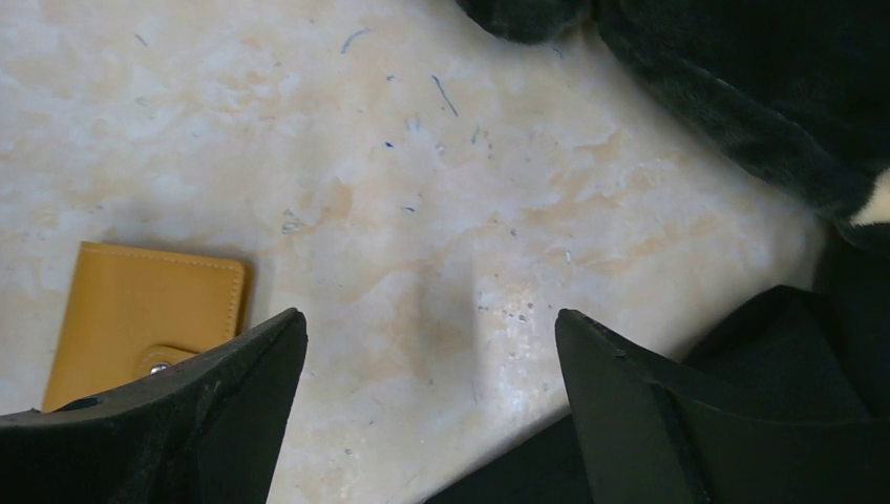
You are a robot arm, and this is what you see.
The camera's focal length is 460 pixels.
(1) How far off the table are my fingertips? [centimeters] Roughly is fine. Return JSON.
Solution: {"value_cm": 7}
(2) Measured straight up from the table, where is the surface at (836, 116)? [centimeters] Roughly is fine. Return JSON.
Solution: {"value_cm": 7}
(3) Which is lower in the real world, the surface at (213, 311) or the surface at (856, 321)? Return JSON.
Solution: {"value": "surface at (213, 311)"}
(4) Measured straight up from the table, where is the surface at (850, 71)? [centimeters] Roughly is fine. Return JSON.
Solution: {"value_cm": 9}
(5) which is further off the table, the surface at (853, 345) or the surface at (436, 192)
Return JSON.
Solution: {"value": "surface at (853, 345)"}
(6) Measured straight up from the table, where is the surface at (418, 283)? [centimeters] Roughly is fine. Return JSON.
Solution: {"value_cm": 0}
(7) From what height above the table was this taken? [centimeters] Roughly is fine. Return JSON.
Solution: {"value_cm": 22}
